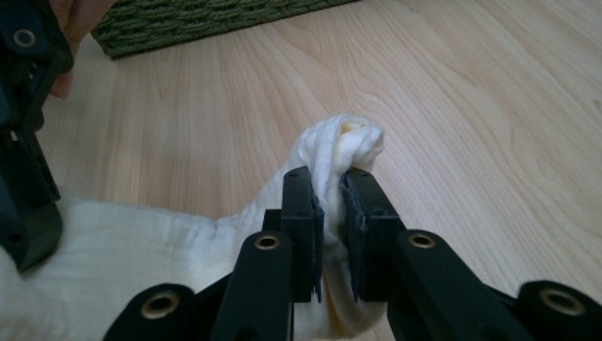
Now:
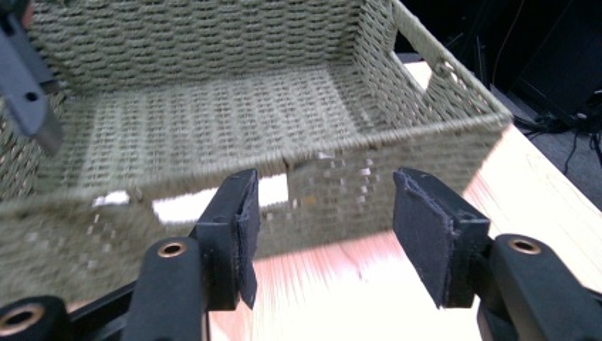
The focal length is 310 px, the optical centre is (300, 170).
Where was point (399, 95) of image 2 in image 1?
out of view
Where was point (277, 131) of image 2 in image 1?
out of view
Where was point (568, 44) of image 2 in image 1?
out of view
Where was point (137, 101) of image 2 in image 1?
out of view
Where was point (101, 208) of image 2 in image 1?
out of view
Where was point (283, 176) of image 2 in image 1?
out of view
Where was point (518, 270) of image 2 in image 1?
on the gripper
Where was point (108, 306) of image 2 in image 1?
on the gripper
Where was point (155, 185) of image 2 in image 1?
out of view
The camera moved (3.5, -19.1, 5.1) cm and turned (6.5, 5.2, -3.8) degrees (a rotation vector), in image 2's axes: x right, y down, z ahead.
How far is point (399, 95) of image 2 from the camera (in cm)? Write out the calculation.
Same point in image 1: out of view, so can't triangulate
Depth by eye ≈ 33.4 cm
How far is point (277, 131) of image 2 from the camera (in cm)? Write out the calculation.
Same point in image 1: out of view, so can't triangulate
Depth by eye ≈ 35.0 cm
